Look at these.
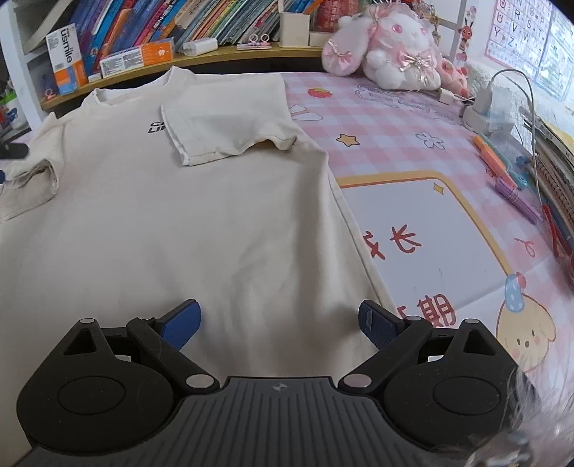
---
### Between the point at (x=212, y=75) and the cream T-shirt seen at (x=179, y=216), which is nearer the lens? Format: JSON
{"answer": "cream T-shirt seen at (x=179, y=216)"}

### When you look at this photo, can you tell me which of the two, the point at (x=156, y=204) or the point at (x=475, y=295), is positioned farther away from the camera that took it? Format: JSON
{"answer": "point at (x=156, y=204)"}

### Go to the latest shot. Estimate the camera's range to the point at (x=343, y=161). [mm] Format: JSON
{"answer_mm": 249}

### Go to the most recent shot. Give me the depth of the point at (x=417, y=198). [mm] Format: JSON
{"answer_mm": 221}

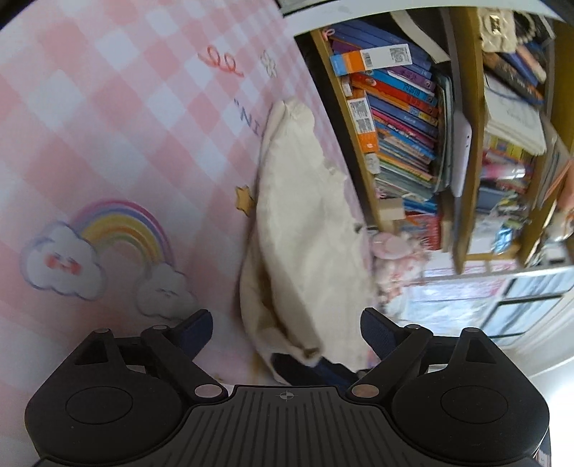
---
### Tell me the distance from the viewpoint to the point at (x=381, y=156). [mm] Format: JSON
{"answer_mm": 627}

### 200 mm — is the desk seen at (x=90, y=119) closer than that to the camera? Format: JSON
{"answer": true}

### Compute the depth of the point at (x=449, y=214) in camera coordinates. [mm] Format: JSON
{"answer_mm": 761}

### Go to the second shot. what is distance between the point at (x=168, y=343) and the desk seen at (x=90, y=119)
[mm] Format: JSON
{"answer_mm": 108}

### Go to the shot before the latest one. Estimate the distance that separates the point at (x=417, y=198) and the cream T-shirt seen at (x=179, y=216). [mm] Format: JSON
{"answer_mm": 207}

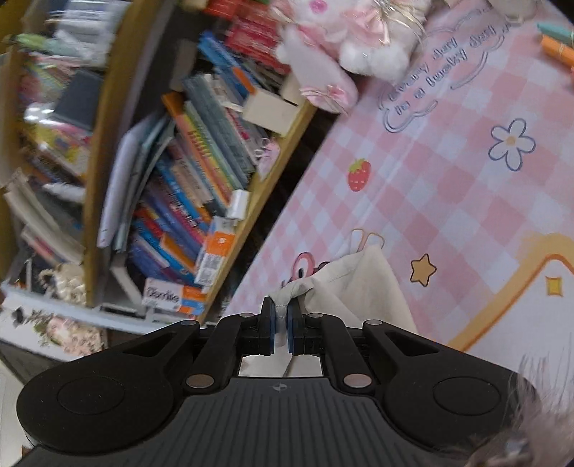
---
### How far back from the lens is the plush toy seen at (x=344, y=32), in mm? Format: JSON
{"answer_mm": 213}

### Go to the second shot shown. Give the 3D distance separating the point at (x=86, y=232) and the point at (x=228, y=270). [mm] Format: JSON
{"answer_mm": 105}

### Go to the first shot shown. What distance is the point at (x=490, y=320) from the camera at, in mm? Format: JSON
{"answer_mm": 148}

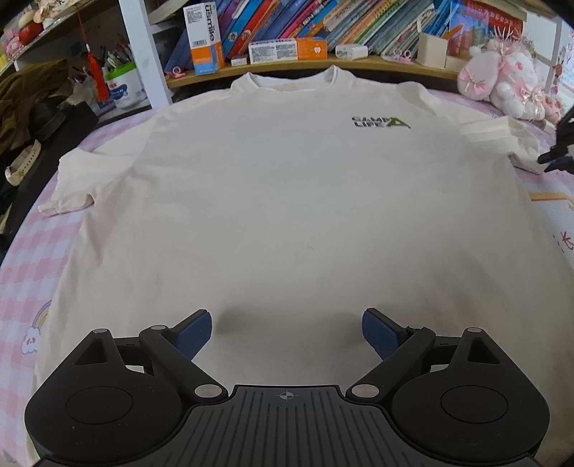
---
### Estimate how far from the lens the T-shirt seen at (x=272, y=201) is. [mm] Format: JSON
{"answer_mm": 227}

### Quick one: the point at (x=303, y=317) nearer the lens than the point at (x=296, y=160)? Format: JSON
{"answer": true}

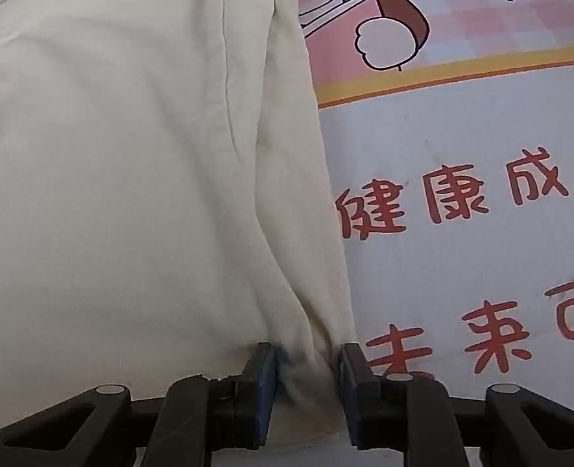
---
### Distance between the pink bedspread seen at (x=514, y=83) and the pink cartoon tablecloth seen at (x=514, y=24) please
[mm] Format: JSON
{"answer_mm": 50}

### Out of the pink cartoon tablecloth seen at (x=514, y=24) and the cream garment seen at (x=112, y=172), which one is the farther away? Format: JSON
{"answer": "pink cartoon tablecloth"}

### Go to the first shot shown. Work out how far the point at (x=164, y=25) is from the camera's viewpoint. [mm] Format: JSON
{"answer_mm": 357}

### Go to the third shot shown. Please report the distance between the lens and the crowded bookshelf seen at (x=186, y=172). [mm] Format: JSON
{"answer_mm": 464}

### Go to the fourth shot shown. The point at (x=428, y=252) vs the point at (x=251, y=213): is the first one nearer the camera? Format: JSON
{"answer": true}

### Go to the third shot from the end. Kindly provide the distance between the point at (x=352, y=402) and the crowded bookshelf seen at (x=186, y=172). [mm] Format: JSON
{"answer_mm": 481}

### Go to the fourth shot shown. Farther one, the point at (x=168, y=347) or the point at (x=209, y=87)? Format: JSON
{"answer": "point at (x=209, y=87)"}

